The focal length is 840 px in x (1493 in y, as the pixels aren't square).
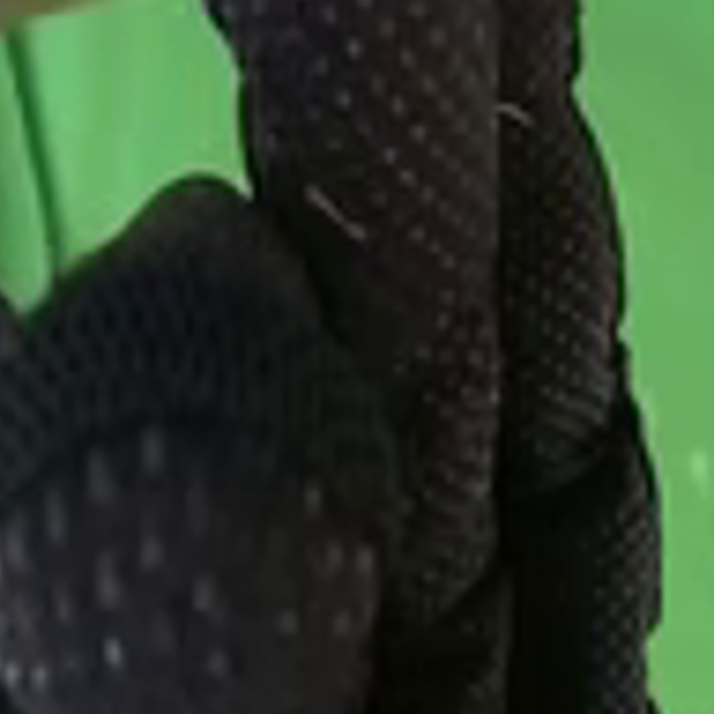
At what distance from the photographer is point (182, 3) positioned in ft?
3.962

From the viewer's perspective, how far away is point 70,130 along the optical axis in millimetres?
1272

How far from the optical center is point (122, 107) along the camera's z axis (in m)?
1.248

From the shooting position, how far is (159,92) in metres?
1.229

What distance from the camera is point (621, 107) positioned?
1050 mm

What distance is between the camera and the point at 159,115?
4.048 ft
